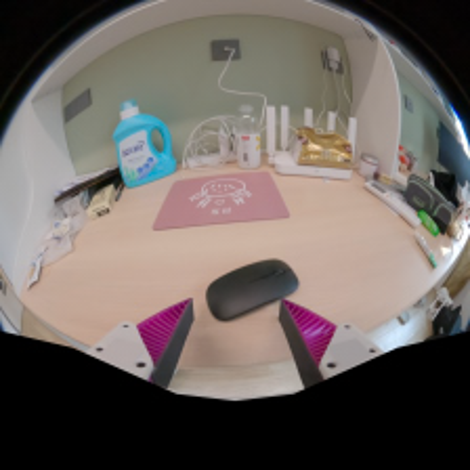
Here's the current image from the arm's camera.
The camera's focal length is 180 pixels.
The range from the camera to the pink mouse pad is 38.2 cm.
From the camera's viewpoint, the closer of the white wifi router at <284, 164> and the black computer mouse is the black computer mouse.
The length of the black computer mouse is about 10.8 cm.
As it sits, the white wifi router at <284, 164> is 3.4 cm tall.
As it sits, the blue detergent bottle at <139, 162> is 25.1 cm tall.
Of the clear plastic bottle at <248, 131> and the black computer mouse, the clear plastic bottle is taller.
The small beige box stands 3.3 cm high.
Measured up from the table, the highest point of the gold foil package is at 11.4 cm.
